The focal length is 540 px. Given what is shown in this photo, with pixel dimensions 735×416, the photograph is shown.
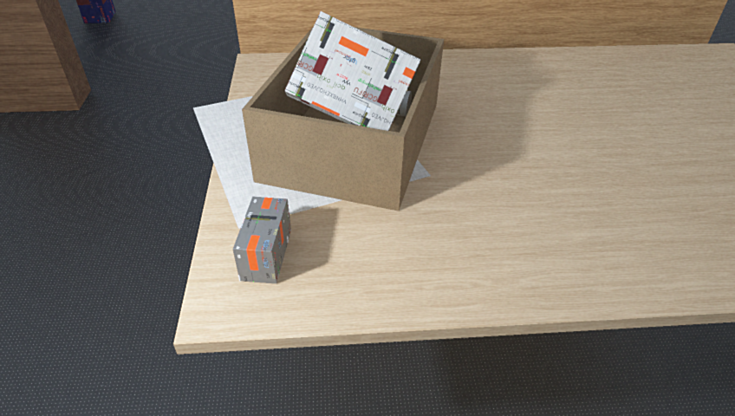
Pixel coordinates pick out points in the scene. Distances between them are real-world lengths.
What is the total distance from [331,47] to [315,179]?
25.1 cm

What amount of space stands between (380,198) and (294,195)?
173mm

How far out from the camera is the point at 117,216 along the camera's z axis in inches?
80.56

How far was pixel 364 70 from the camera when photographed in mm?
1021

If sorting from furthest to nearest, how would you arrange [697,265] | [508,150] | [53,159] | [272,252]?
[53,159] → [508,150] → [697,265] → [272,252]

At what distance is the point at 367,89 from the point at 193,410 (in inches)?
40.07

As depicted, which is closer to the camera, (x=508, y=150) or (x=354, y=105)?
(x=354, y=105)

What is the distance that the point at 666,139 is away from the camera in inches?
48.06

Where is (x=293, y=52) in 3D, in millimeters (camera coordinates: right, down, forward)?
(-157, -329, 1142)

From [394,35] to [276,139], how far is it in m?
0.413

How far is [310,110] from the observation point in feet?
4.215

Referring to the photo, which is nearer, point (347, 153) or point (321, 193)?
point (347, 153)

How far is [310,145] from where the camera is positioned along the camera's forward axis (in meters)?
0.982

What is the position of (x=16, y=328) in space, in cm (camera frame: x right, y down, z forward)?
(-108.2, 37.0, 166.6)

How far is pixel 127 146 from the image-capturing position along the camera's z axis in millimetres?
2378

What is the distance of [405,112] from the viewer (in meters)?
1.240

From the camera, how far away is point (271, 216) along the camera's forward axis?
899 mm
